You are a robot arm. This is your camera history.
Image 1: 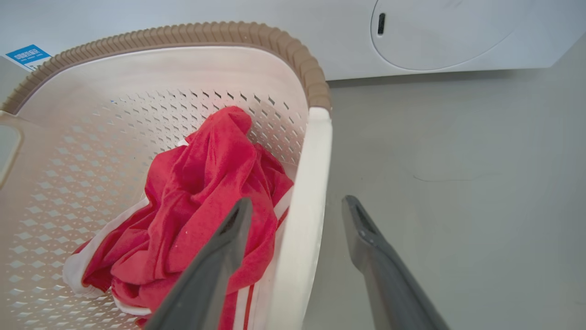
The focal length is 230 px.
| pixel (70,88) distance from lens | 19 centimeters |
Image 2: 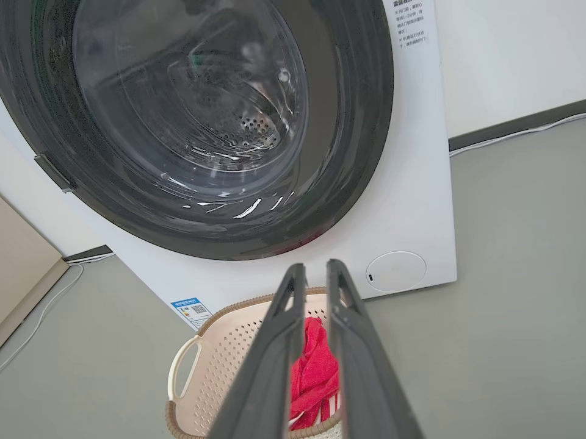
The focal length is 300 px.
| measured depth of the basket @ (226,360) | 54 centimeters |
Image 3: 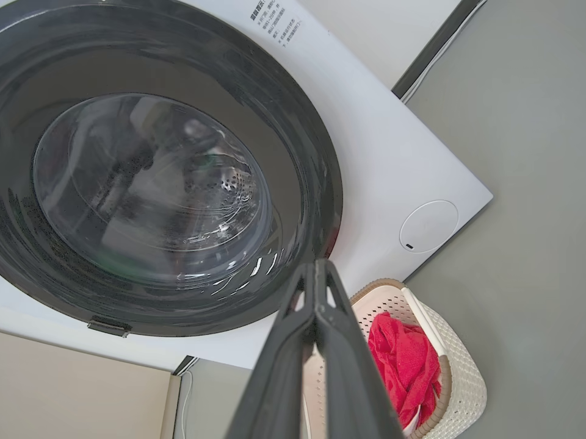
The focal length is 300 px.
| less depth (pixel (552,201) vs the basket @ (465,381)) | The basket @ (465,381) |
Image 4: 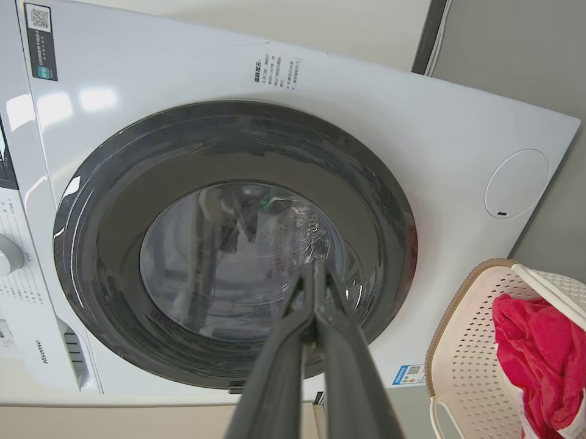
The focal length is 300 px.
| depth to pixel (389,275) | 44 centimeters |
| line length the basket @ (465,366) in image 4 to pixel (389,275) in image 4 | 24 centimeters |
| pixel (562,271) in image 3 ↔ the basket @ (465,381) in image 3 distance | 21 centimeters |
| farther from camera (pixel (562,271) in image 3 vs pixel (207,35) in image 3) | Pixel (562,271) in image 3 |
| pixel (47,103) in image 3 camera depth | 34 centimeters |
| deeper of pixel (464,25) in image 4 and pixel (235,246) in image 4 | Pixel (464,25) in image 4 |
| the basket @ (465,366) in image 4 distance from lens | 49 centimeters |
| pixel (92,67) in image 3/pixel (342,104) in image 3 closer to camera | Pixel (92,67) in image 3 |
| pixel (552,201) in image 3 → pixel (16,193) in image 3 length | 76 centimeters |
